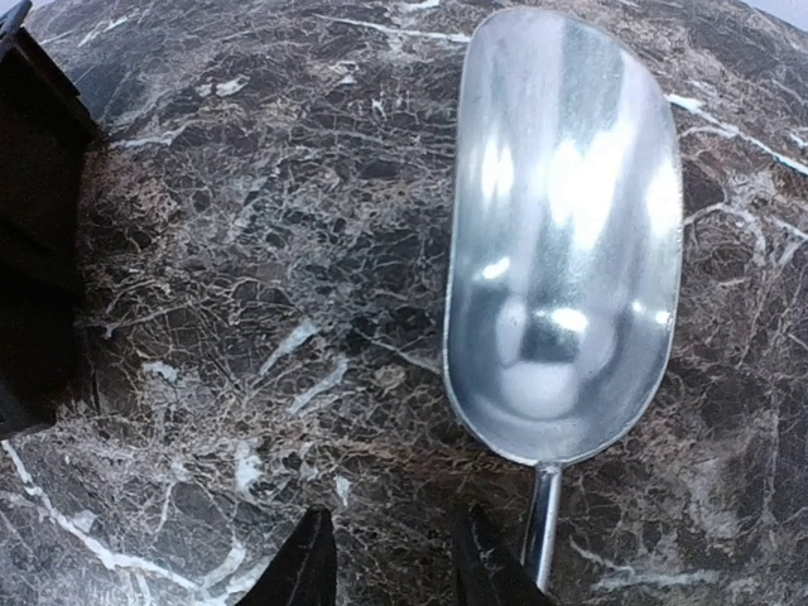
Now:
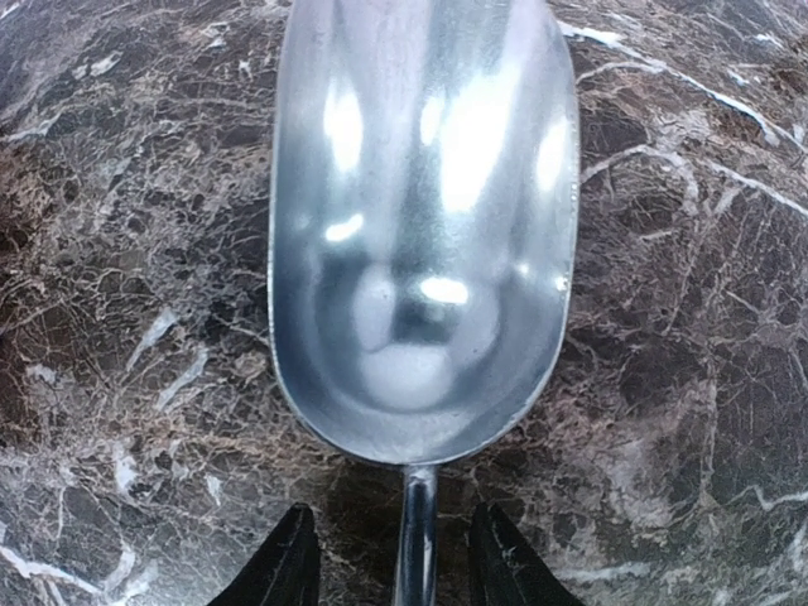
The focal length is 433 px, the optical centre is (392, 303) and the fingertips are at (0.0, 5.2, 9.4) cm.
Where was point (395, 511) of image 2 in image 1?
[513, 514]
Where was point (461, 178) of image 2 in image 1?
[583, 223]
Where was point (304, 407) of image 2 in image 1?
[463, 408]
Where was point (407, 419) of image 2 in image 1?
[534, 426]
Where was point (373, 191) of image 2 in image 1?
[512, 231]
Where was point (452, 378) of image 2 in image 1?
[574, 393]
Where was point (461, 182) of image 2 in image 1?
[582, 226]
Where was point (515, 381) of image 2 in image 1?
[627, 397]
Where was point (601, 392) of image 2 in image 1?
[686, 415]
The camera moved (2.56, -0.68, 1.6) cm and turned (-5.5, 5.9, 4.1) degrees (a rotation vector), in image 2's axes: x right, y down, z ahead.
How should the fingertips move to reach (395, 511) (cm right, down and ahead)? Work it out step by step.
Same point in image 1: (513, 514)
Lens distortion: too large to triangulate
Depth by eye ~ 10.4 cm
Right of the camera ~ 0.1 cm
Down from the camera ~ 5.4 cm
From the fingertips = (right, down, depth) - fingertips = (0.1, 5.4, 10.4) - (0.0, 5.2, 9.4) = (0.1, 0.2, 1.0) cm
Between the fingers? maybe
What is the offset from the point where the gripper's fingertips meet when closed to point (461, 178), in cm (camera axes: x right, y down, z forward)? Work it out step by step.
Same point in image 1: (583, 223)
Lens distortion: too large to triangulate
Depth by eye ~ 11.0 cm
Right of the camera = (x - centre x) * depth / focal length = (461 - 392) * 11.0 / 433 = 1.8 cm
Down from the camera = (y - centre y) * depth / focal length = (178 - 303) * 11.0 / 433 = -3.2 cm
From the fingertips = (right, down, depth) - fingertips = (1.8, -3.2, 11.0) - (0.0, 5.2, 9.4) = (1.8, -8.4, 1.6) cm
Between the fingers? no
